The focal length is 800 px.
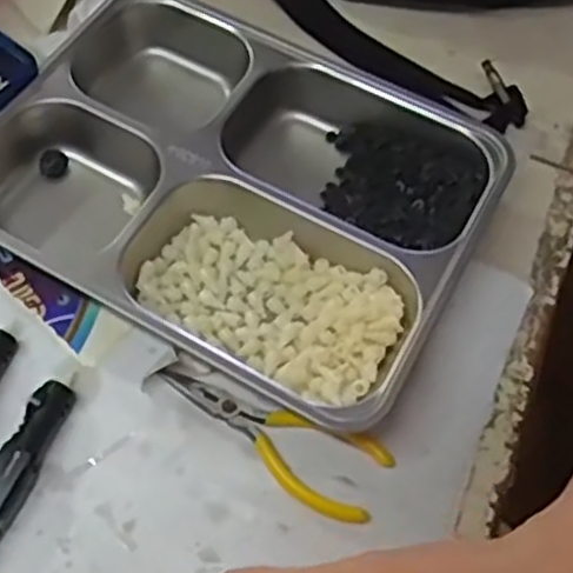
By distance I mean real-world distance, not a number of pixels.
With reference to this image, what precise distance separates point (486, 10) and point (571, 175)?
150 millimetres

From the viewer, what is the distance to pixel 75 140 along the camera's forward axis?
18.68 inches

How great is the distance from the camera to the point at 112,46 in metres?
0.52

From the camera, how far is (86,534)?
40.0 cm

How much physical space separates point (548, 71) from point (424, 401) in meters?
0.26

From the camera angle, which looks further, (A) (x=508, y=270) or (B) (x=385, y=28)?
(B) (x=385, y=28)

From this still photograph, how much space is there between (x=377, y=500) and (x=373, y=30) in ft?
1.06

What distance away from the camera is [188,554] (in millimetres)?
401

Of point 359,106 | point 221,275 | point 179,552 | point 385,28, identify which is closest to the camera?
point 179,552

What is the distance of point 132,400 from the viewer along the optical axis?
1.394 feet

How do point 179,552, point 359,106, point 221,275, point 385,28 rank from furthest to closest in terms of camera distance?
1. point 385,28
2. point 359,106
3. point 221,275
4. point 179,552

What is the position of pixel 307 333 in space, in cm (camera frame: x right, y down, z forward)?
(1.1, 2.6, 44.1)

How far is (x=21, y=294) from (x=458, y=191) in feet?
0.86

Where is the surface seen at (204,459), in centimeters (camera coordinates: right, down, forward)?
(-4.3, 9.0, 41.7)

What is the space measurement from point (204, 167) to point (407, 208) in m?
0.12

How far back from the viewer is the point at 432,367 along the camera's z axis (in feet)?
1.44

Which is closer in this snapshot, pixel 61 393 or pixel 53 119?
pixel 61 393

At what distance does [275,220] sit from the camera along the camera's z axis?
1.492 feet

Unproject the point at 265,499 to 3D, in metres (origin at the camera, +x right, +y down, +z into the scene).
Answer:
(-0.011, 0.108, 0.409)

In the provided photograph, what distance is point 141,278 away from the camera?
44.2 centimetres

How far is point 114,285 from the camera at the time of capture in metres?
0.41

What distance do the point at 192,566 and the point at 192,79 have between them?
30.9 centimetres

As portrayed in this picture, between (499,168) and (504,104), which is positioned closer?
(499,168)
